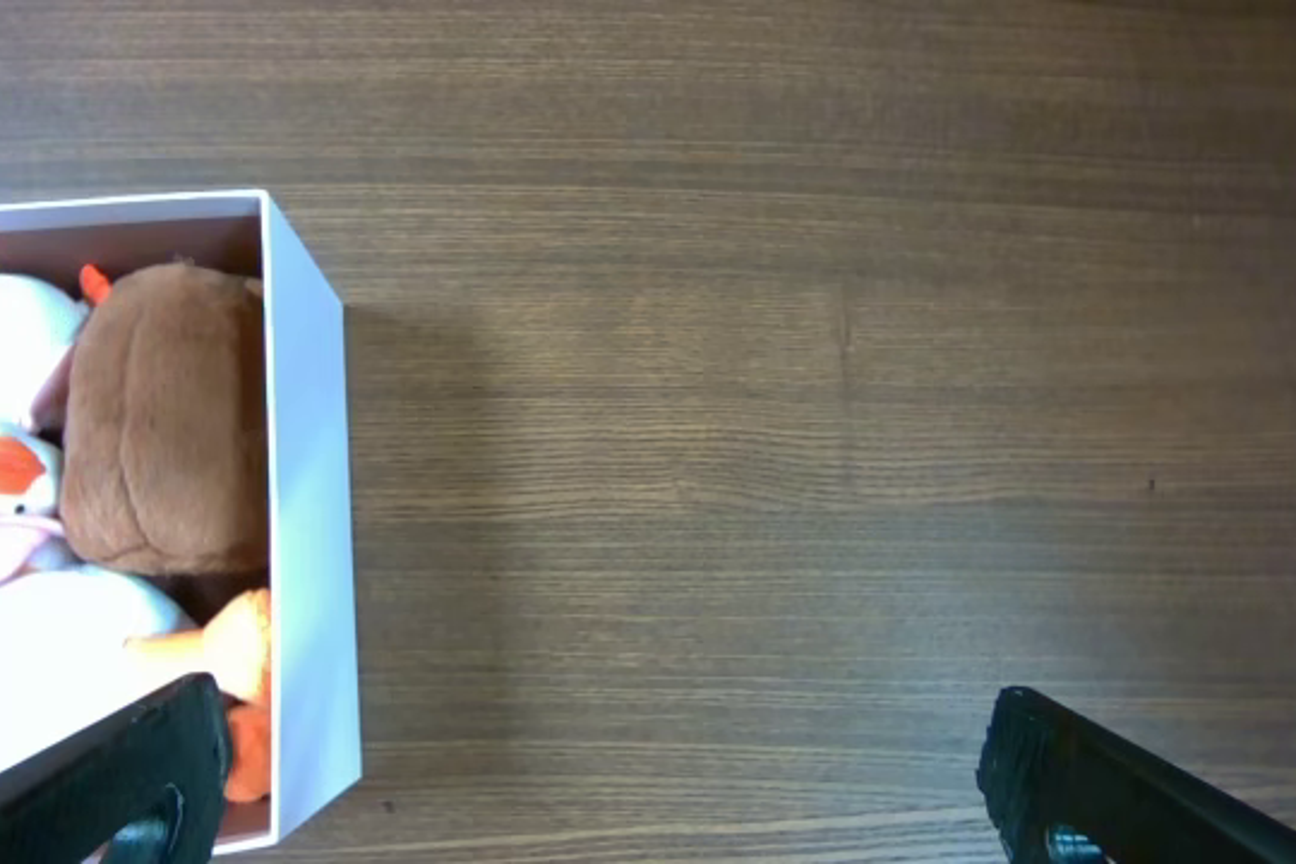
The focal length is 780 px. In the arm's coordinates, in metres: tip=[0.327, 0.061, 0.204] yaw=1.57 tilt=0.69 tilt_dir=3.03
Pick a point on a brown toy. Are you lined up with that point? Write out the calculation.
Brown toy: pixel (164, 481)
Going straight down, the gripper lands at: (567, 660)
Gap right in the picture ≈ -0.124 m
Gap up in the picture ≈ 0.052 m
Picture right, in the arm's axes = (cos(yaw), sin(yaw)) = (cos(1.57), sin(1.57)) = (0.001, 1.000)
Picture up, in the arm's axes = (-sin(yaw), cos(yaw)) = (-1.000, 0.001)
Move = gap right · picture right + gap up · picture up = -0.124 · (0.001, 1.000) + 0.052 · (-1.000, 0.001) = (-0.052, -0.124) m
Goal = tip + move = (0.327, 0.061) + (-0.052, -0.124) = (0.275, -0.063) m
Length of the move = √((-0.052)² + (-0.124)²) = 0.134 m
Lined up (within 0.02 m)? 0.134 ≥ 0.02, so no
